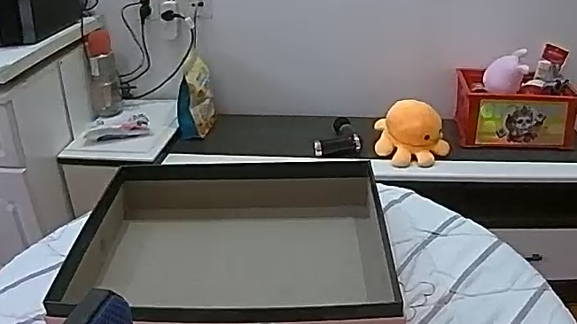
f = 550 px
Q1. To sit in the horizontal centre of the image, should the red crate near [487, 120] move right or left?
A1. left

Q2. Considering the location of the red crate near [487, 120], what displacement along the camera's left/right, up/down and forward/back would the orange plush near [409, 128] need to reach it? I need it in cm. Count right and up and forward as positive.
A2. [22.1, 2.4, 7.5]

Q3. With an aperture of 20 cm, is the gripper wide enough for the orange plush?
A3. yes

